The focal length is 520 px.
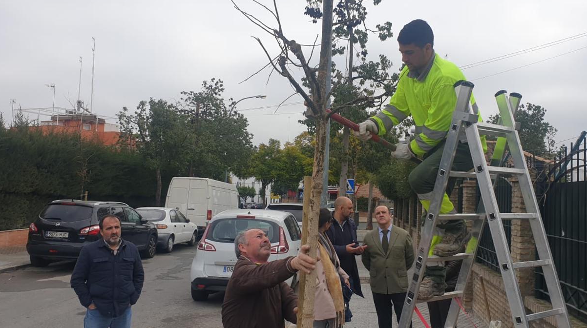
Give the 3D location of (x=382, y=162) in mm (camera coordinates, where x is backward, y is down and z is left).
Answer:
(-24070, -78, -4071)

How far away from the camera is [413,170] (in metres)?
3.70

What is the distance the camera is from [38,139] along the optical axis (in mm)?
18768

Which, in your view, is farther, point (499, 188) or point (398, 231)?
point (499, 188)

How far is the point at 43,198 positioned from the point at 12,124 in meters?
2.97

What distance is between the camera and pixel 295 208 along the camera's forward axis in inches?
641

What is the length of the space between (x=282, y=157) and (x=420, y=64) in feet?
166

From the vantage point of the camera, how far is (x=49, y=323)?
26.1ft

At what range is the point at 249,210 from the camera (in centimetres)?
1010

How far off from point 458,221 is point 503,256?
2.91ft

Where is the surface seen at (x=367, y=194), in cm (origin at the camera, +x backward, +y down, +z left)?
(-6810, 397, -968)

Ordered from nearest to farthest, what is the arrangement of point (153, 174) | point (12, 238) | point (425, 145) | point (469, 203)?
point (425, 145) < point (469, 203) < point (12, 238) < point (153, 174)

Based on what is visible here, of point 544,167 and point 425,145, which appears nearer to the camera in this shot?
point 425,145

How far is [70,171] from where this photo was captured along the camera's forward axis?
20157 millimetres

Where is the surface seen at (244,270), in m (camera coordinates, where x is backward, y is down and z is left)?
(-3.45, 0.70, 0.32)

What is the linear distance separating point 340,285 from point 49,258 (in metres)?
10.2

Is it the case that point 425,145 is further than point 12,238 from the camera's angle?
No

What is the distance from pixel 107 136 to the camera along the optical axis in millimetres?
46439

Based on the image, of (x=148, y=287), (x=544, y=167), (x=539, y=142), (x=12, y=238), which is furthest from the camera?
(x=539, y=142)

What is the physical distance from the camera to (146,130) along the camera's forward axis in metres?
28.4

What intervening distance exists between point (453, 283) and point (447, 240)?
920 mm

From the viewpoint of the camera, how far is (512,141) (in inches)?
139

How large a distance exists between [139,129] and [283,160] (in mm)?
26758
